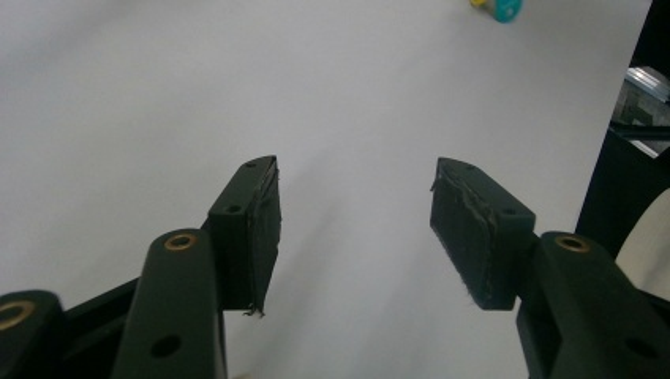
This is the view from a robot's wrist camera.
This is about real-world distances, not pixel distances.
<question>What is the direct line distance between the point at (x=324, y=101) and the point at (x=108, y=300)?</question>
<answer>Around 151 millimeters.</answer>
<question>Which is the more distant of the point at (x=503, y=81) and the point at (x=33, y=201)?</question>
<answer>The point at (x=503, y=81), it's more distant.</answer>
<question>Tell me if the point at (x=432, y=171) is farther away than the point at (x=193, y=174). (Y/N)</question>
<answer>Y</answer>
<question>Do you think the point at (x=149, y=226) or the point at (x=324, y=101) is closer to the camera?</question>
<answer>That's the point at (x=149, y=226).</answer>
<question>Estimate the real-world distance between the point at (x=503, y=81) and the point at (x=149, y=226).</question>
<answer>approx 234 millimeters</answer>
<question>Quick one: depth of the point at (x=108, y=300)?</question>
<answer>69 millimeters.</answer>
<question>How much distance lies between the point at (x=432, y=171) and the point at (x=33, y=201), point to point?</question>
<answer>Estimated: 188 millimeters.</answer>
